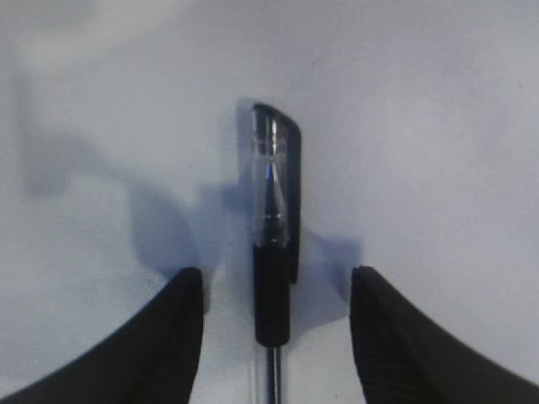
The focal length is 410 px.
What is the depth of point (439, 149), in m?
0.110
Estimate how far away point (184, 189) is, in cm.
10.6
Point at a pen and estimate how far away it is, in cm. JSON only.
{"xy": [275, 134], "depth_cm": 9.8}
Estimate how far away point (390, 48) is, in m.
0.101
